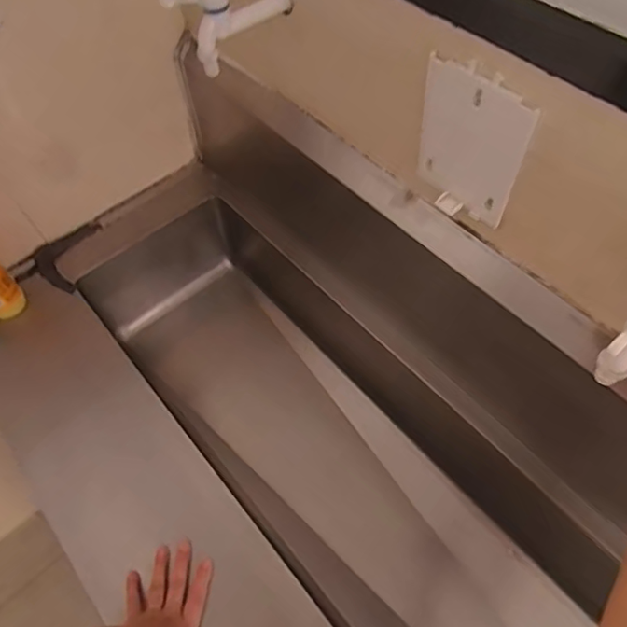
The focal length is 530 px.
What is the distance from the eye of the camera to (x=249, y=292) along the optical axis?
1164mm

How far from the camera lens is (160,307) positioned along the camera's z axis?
1077 millimetres

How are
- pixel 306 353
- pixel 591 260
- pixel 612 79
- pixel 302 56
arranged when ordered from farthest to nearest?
pixel 306 353 → pixel 612 79 → pixel 302 56 → pixel 591 260

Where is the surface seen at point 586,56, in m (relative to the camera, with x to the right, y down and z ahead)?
(0.350, -0.329, 0.676)

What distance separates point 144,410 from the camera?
2.551ft

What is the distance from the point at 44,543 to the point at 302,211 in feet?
3.689

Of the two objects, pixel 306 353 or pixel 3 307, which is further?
pixel 306 353

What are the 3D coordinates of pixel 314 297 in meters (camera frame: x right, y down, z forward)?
(0.003, -0.032, 1.044)

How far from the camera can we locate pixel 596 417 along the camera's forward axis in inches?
26.89

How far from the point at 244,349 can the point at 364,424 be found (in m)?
0.311

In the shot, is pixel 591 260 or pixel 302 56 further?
pixel 302 56

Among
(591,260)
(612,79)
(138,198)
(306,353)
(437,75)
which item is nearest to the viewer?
(437,75)

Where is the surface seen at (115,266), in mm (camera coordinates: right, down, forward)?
(-350, -83, 932)

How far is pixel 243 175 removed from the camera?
98.6 centimetres

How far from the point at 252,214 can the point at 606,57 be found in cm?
62.1

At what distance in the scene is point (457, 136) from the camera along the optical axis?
20.05 inches

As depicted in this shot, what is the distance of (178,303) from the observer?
3.599 feet

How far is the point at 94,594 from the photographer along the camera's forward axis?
0.635m

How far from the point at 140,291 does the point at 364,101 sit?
0.582 metres

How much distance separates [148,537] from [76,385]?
0.295 metres

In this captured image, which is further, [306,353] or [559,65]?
[306,353]

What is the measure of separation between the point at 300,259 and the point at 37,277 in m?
0.461

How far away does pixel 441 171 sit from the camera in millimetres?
555
